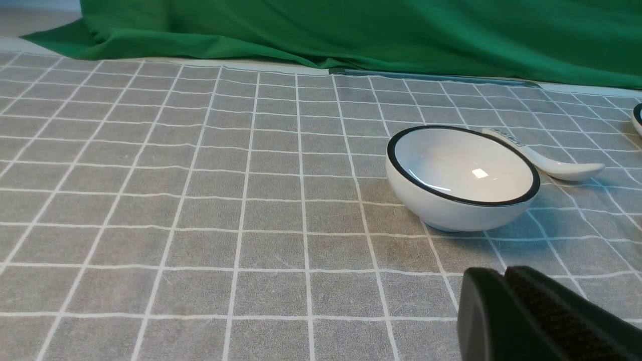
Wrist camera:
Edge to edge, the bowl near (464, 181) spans 11.0 centimetres.
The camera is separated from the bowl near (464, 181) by 37.3 centimetres.
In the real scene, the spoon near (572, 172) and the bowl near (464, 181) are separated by 12.2 centimetres, point to point.
